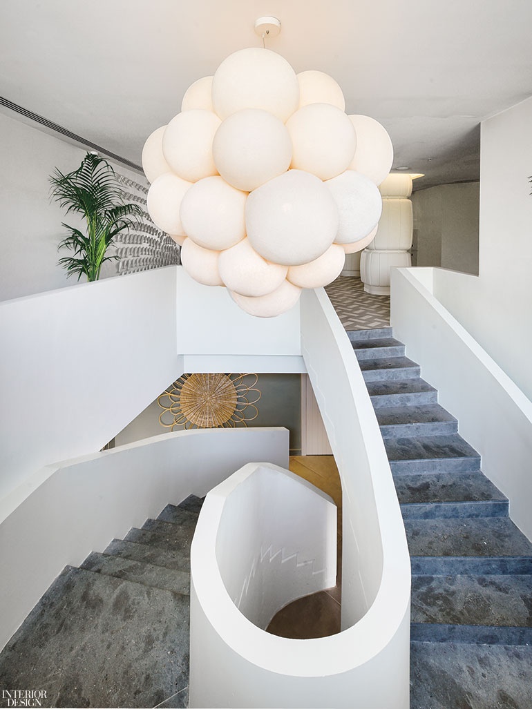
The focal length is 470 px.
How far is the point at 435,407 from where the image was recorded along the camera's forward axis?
4.27 m

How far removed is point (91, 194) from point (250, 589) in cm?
336

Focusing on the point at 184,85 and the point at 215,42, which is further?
the point at 184,85

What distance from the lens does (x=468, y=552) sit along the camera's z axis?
303 centimetres

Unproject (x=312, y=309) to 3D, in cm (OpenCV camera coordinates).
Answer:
(47, -45, 474)

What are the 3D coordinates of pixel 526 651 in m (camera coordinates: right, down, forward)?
(1.41, 1.61, 2.56)

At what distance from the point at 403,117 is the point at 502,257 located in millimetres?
1391

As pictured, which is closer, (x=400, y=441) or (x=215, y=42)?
(x=215, y=42)

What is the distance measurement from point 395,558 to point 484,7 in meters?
2.45

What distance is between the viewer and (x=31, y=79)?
2.88m

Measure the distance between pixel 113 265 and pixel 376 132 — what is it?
450 centimetres

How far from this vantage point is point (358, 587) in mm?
2926

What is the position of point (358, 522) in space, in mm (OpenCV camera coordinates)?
(584, 1063, 2996)

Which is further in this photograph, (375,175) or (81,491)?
(81,491)

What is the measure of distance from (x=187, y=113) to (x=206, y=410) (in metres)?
7.52

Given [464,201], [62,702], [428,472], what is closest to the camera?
[62,702]

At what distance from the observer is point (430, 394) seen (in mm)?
4332

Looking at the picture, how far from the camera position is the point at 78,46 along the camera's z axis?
2.42 meters

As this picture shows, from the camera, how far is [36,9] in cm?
204

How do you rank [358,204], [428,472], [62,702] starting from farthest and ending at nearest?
[428,472], [62,702], [358,204]

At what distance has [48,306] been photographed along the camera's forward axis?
2.99m

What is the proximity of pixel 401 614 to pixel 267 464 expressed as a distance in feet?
6.80

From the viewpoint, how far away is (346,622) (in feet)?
10.6
